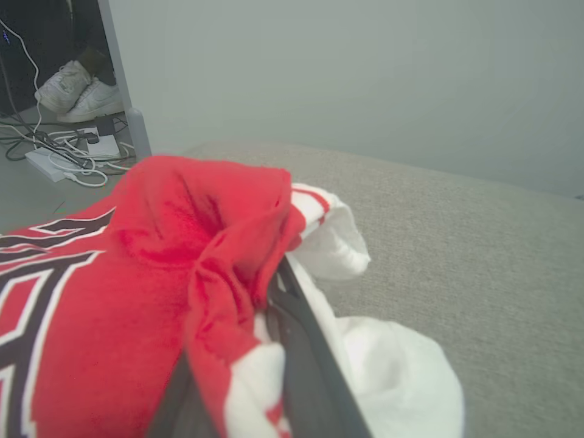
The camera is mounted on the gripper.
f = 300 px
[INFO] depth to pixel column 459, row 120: 56.6 centimeters
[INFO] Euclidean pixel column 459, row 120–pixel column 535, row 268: 42.2 centimeters
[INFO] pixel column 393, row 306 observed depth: 18.4 centimeters
